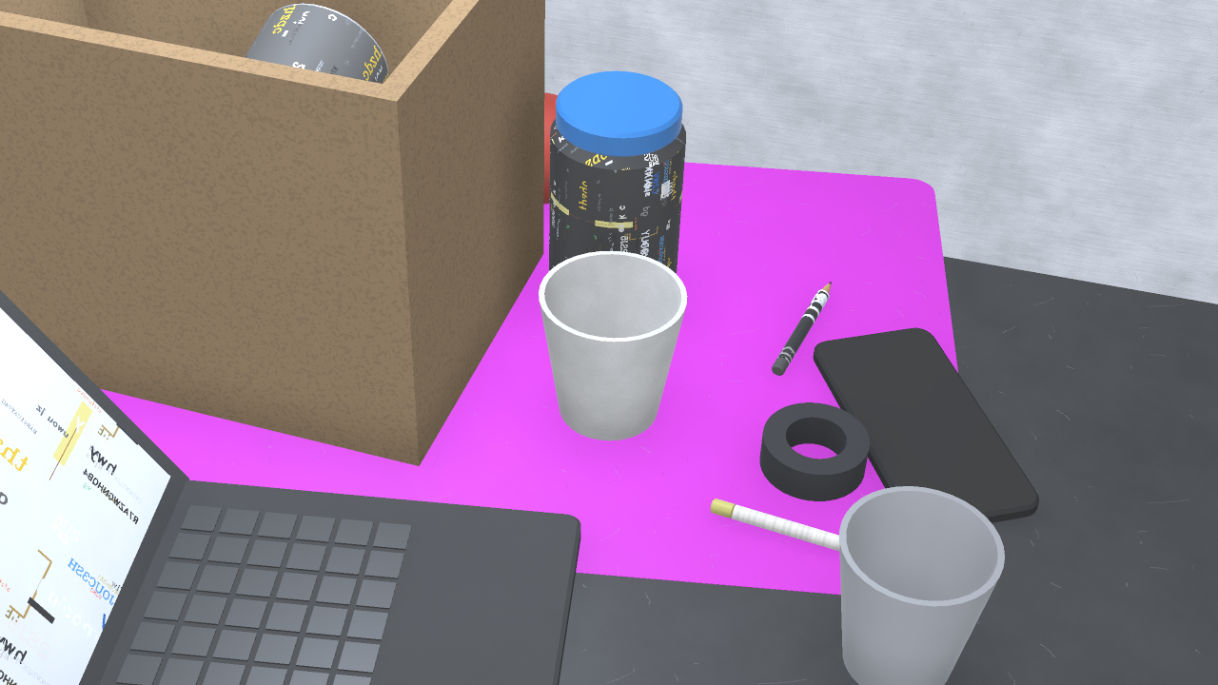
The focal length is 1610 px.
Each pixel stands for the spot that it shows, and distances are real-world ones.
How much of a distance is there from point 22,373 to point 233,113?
0.154 metres

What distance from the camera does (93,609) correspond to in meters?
0.724

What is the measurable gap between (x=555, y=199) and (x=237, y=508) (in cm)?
24.4

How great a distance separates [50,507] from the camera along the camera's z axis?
72.4 cm

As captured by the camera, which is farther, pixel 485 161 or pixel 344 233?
pixel 485 161

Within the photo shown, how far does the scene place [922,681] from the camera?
0.721 m

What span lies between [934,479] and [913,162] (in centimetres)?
59.4

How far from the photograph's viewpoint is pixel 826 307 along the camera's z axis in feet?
3.142

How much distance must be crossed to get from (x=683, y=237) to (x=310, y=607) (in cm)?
37.1

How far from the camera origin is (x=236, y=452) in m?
0.846

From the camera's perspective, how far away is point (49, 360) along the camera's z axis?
2.484ft

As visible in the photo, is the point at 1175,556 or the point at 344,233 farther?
the point at 1175,556

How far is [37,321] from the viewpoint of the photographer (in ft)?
2.831

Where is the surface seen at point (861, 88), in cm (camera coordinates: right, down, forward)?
(21.2, -21.2, 134.7)

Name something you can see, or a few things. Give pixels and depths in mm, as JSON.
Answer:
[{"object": "jar", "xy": [617, 167], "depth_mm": 858}]

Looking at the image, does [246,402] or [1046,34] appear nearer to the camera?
[246,402]

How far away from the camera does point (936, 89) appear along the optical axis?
132.9 cm

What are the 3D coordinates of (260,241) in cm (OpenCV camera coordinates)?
(-16.9, -4.9, 77.8)
